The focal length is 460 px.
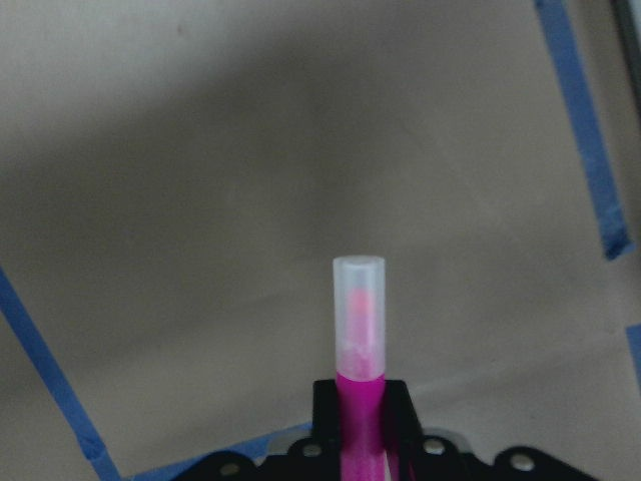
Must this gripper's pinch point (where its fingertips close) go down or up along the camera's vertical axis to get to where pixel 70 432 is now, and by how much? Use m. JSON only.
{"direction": "down", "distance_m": 0.029}

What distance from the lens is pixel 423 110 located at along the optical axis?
175mm

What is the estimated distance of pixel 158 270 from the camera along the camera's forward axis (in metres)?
0.19

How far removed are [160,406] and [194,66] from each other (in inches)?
5.69

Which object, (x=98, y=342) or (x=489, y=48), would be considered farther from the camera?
(x=98, y=342)

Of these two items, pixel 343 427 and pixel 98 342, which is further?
pixel 98 342

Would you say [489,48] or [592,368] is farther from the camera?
[592,368]

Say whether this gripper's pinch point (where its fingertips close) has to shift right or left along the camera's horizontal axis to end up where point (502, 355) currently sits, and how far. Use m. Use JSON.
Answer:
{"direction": "right", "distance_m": 0.064}

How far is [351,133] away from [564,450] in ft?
0.55

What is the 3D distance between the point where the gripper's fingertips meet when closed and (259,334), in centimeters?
5.7

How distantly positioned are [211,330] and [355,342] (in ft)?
0.27

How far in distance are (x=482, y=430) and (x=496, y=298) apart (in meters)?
0.06

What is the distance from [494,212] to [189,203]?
12.1cm

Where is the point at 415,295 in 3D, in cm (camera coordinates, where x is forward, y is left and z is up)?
(19.2, -3.8, -2.2)

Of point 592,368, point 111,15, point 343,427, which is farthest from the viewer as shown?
point 592,368

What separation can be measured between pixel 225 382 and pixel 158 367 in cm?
3.0

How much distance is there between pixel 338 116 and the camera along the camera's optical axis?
176 millimetres

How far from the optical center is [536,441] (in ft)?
0.68

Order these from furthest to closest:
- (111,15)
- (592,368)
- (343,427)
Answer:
1. (592,368)
2. (111,15)
3. (343,427)

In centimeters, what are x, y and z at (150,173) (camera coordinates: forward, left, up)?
(18.2, 6.8, 2.7)

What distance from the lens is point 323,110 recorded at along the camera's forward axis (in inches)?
6.92

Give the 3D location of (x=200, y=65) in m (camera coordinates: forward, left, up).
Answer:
(0.173, 0.045, 0.066)

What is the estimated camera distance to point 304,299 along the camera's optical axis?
0.634 ft

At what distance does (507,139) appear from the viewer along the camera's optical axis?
177 mm

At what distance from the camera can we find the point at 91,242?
0.19m

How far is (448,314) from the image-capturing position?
19.4 centimetres

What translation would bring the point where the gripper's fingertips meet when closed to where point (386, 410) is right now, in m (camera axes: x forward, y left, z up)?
(-0.017, -0.007, 0.006)
